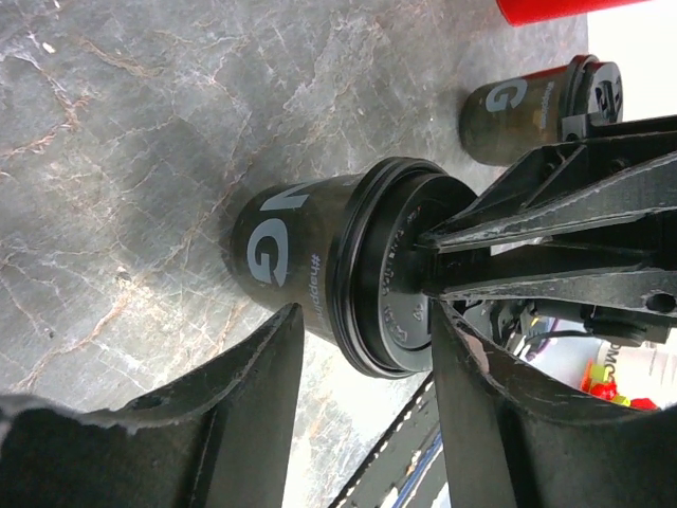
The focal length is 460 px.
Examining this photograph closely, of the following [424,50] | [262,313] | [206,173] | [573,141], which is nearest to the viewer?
[573,141]

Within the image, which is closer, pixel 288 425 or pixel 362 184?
pixel 288 425

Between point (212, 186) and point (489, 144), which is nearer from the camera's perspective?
point (212, 186)

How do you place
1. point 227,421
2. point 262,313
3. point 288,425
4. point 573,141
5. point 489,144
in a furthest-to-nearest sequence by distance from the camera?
point 489,144 > point 262,313 > point 573,141 > point 288,425 > point 227,421

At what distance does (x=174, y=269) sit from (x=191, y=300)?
0.018 metres

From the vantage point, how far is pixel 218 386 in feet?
0.272

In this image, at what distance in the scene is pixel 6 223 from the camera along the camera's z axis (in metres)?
0.165

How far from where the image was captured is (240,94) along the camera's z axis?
8.80 inches

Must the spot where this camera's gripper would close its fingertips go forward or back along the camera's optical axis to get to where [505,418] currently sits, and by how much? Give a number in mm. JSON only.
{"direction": "back", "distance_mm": 85}

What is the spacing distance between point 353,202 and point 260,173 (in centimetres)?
9.5

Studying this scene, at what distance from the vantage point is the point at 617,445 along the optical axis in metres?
0.039

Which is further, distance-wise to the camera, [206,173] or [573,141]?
[206,173]

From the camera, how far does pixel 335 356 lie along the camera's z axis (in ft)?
0.972

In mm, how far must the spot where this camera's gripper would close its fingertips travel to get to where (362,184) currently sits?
45

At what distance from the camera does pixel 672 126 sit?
16.3 cm

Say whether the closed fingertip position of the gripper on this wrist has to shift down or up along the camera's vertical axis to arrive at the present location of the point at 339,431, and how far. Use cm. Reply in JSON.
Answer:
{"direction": "down", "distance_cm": 10.1}

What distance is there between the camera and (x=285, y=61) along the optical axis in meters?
0.239

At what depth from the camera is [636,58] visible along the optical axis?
0.583m

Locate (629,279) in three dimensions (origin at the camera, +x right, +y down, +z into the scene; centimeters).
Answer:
(10.0, 0.9, 14.8)

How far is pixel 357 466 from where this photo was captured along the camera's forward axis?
329 mm

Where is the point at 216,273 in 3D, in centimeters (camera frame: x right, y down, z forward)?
(-5.9, 1.0, 22.7)

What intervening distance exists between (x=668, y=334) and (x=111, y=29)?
1.550 ft

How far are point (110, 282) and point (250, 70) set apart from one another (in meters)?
0.117

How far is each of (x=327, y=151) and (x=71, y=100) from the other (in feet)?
0.432

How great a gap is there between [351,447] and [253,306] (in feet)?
0.471

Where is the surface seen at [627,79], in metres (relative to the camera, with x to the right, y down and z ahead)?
(0.401, -0.241, 0.602)

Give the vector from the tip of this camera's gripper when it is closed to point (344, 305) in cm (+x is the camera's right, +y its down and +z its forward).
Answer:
(-0.7, -0.2, 0.8)
